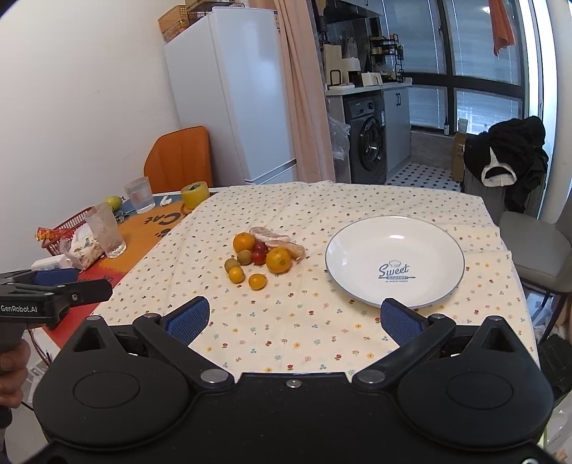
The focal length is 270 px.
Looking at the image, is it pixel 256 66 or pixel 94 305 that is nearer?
pixel 94 305

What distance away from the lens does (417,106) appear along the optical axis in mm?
2377

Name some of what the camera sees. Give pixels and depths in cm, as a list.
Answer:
- flower-print tablecloth (286, 321): 33.2 cm

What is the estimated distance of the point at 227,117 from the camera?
3.515ft

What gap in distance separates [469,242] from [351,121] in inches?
57.91

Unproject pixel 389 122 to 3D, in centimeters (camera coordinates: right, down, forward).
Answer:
(82.5, -98.5, 206.7)

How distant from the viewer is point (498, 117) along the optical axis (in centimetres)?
183.5

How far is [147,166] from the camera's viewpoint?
126.7 cm

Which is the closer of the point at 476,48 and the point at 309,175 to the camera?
the point at 309,175

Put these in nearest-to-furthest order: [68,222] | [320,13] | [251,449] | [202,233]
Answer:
[251,449], [202,233], [68,222], [320,13]

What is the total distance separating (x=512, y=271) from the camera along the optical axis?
0.314 metres

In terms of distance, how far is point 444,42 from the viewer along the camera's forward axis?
5.779 feet

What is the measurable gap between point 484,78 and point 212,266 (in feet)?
9.108

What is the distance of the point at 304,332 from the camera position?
315 mm

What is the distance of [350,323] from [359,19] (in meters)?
3.052

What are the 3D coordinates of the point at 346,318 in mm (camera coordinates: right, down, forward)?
(67, 104, 324)

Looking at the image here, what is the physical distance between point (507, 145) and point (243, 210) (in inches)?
43.65

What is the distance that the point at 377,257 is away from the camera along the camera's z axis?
40.3 centimetres
